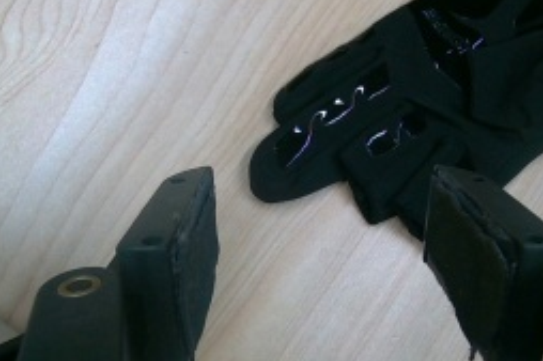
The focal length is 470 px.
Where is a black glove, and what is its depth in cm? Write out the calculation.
Pixel: (471, 80)
Opposite edges: (393, 13), (505, 183)
Size in pixels = √((505 - 393)² + (183 - 13)²) = 204 px
Physical size ≈ 9.3 cm
Depth = focal length × physical size / size in pixels = 470 × 9.3 / 204 = 21.4 cm
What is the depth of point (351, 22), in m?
0.220
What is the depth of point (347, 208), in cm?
20.6
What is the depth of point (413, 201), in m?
0.197
